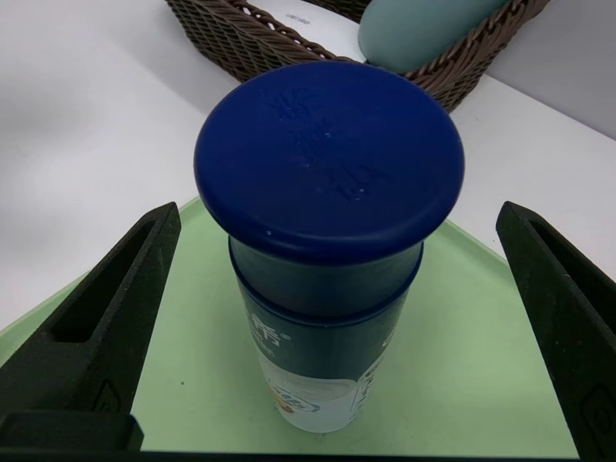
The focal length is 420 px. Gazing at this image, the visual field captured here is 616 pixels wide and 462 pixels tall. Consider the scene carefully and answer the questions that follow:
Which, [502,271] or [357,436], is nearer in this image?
[357,436]

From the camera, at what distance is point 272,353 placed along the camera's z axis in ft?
0.389

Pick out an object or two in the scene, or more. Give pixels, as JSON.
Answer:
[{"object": "dark blue cap", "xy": [328, 154]}]

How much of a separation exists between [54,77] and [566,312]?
0.436 metres

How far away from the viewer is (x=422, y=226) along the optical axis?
0.072 metres

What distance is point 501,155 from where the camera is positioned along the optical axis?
32.0 centimetres

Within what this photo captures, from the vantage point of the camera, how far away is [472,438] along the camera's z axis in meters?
0.208

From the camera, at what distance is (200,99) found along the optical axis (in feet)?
1.174

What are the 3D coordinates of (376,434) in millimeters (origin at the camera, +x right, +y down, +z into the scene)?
(34, 103, 210)

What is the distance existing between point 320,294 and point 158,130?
0.298 meters

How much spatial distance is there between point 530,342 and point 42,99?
42.0cm

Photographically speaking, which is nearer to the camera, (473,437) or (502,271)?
(473,437)

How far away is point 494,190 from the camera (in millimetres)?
301

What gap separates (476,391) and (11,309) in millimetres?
275

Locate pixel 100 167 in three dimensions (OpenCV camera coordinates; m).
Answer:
(-0.158, -0.048, 0.314)

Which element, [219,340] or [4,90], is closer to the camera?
[219,340]

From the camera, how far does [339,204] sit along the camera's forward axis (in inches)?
2.87

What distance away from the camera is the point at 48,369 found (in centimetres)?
6.6
